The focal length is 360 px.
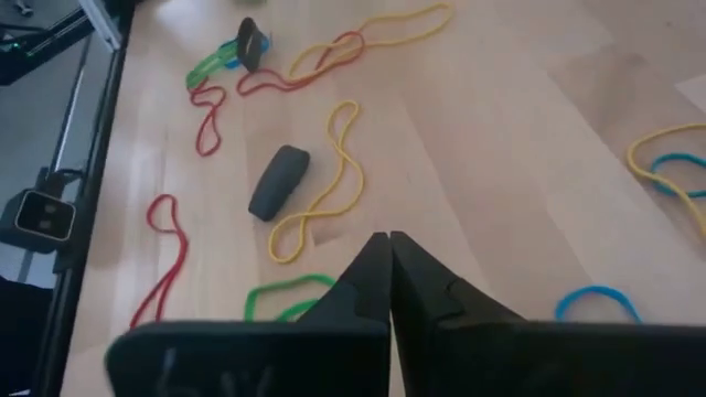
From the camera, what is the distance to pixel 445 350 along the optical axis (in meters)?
0.061

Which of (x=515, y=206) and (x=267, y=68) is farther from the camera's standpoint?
(x=267, y=68)

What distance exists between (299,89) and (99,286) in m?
0.247

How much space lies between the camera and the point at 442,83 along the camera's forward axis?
269mm

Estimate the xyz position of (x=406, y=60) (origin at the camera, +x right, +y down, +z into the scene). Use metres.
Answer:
(0.046, -0.112, 0.294)

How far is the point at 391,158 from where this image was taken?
256mm

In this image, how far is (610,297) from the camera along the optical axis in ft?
0.560

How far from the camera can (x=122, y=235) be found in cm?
33.1

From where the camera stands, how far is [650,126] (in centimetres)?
19.9

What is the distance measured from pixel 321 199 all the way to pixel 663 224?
0.196 meters

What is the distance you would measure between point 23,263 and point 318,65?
0.349 meters

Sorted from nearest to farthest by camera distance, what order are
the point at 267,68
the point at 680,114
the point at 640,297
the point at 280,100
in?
the point at 640,297 → the point at 680,114 → the point at 280,100 → the point at 267,68

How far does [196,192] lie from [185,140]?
0.241ft

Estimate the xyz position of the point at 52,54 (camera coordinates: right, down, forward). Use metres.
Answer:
(-0.512, -0.244, 0.612)

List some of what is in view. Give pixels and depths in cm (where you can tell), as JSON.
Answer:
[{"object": "long yellow rubber band", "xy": [359, 189]}, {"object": "wooden table", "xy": [509, 143], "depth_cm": 22.7}, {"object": "green band", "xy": [288, 297]}, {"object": "blue band", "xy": [595, 300]}, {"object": "fat black band", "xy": [278, 181]}]

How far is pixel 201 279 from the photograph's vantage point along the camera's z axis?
0.271 m

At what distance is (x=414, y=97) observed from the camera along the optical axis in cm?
27.4
